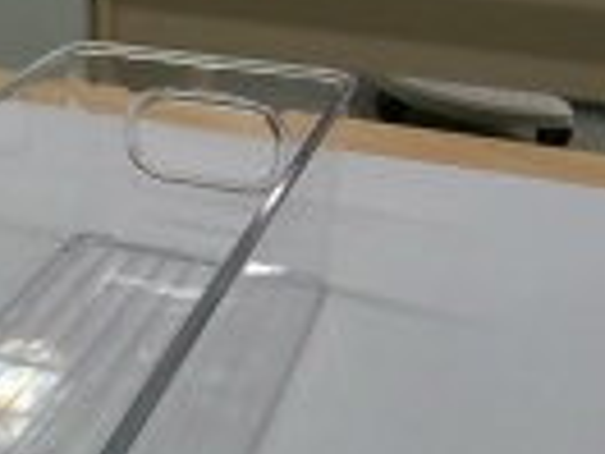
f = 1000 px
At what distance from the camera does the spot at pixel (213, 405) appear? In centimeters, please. 20.6 centimeters or so.
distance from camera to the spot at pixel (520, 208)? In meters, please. Roughly 0.413 meters.
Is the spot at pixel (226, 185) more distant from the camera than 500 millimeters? nope
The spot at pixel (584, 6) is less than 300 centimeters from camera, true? yep
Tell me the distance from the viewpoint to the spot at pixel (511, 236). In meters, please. Close to 0.390 meters.
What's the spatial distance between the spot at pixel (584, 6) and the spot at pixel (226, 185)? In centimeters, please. I get 118.2 centimeters.
